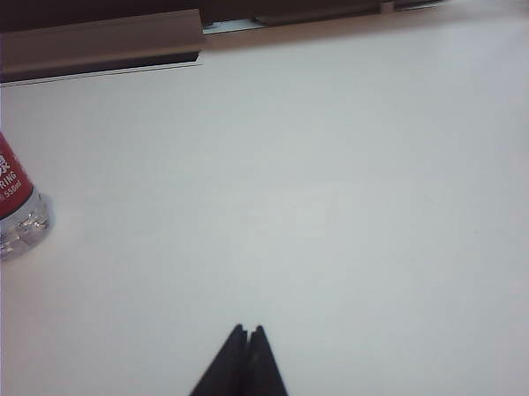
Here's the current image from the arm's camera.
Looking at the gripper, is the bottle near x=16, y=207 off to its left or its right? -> Left for the bottle near x=16, y=207.
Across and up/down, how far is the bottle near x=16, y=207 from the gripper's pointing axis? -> It's 20.4cm to the left and 9.4cm down.
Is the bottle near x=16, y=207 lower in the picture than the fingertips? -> Nope.
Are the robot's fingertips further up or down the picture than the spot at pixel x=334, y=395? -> In the picture, the robot's fingertips appear further up.
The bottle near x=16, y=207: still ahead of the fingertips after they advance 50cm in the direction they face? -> nope
